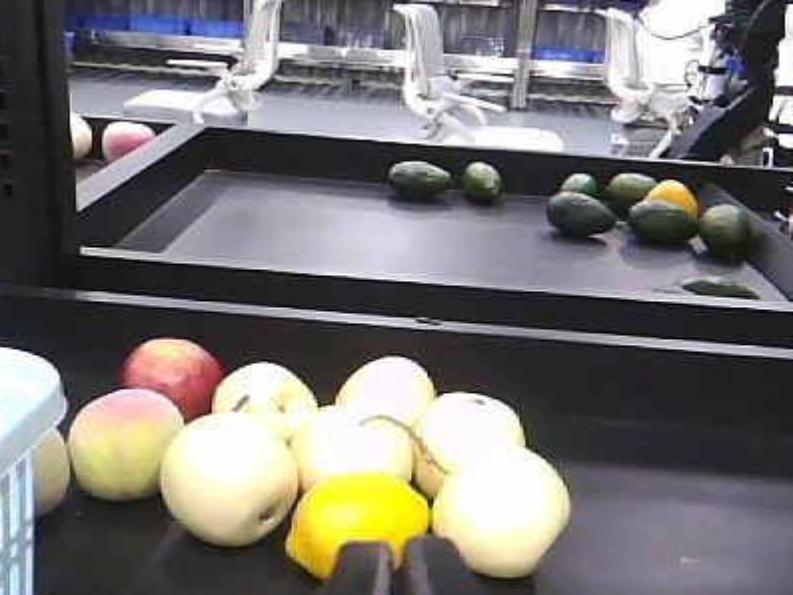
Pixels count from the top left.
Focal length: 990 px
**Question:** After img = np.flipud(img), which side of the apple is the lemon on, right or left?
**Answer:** right

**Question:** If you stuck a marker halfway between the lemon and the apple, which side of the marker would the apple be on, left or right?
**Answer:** left

